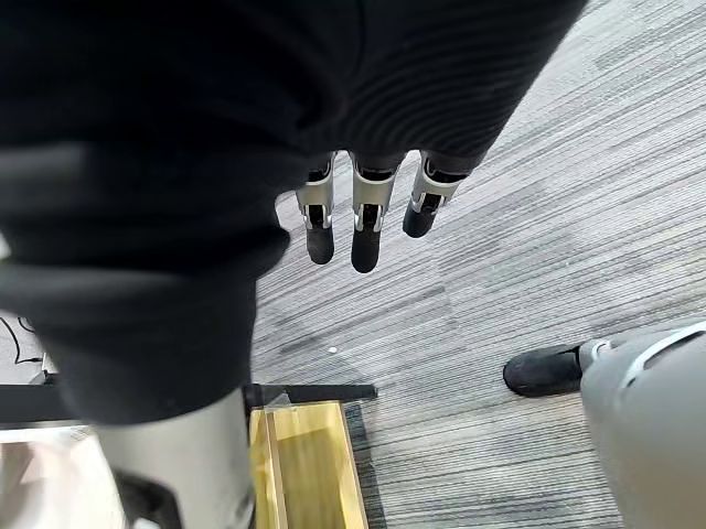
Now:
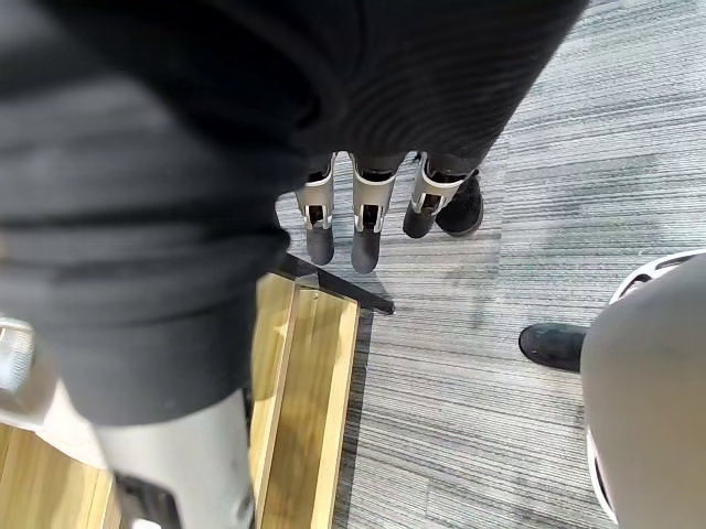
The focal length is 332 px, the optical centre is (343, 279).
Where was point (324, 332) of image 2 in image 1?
[316, 443]
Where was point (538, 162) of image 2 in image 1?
[448, 217]
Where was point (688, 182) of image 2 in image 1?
[576, 193]
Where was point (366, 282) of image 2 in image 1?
[341, 372]
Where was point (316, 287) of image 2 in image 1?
[288, 405]
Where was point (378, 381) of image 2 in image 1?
[390, 476]
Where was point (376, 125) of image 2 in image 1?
on the gripper
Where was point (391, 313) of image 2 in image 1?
[375, 396]
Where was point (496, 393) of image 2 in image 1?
[510, 443]
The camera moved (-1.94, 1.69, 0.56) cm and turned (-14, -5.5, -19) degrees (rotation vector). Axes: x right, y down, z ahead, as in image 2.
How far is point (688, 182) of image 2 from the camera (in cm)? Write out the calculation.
Match in image 1: (576, 193)
Lens distortion: too large to triangulate
Depth ~ 46.5 cm
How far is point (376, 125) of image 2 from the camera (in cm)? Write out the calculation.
Match in image 1: it moves with the camera, so can't triangulate
Depth ~ 6.7 cm
